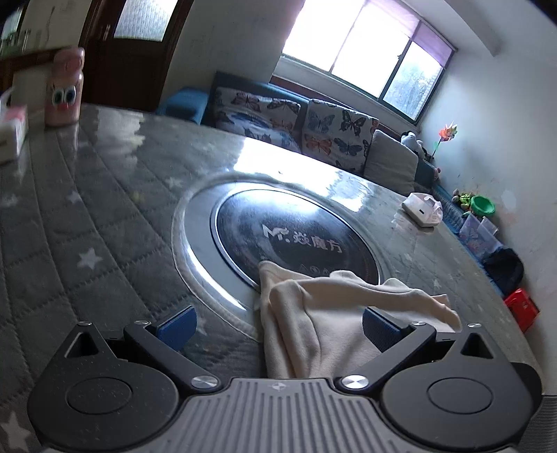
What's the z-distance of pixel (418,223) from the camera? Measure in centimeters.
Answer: 57.8 cm
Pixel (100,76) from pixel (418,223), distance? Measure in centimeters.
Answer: 238.4 cm
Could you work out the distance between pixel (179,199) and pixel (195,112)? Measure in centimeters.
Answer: 99.8 cm
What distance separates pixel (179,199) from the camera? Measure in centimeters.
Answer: 28.9 cm
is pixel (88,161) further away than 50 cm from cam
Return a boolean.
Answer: False
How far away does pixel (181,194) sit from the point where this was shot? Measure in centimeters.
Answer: 29.7 cm
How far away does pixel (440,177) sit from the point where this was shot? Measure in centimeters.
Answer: 235.5 cm
